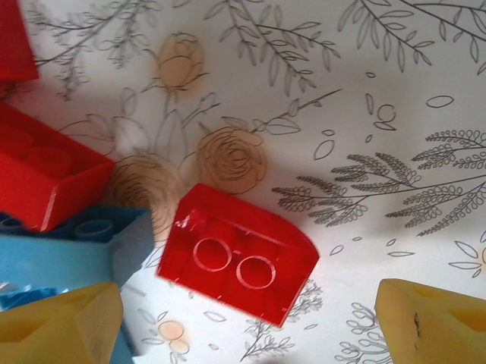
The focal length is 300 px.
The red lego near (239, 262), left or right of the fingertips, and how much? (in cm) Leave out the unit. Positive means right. -0.3
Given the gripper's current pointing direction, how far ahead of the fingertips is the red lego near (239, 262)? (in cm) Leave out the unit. 1.2
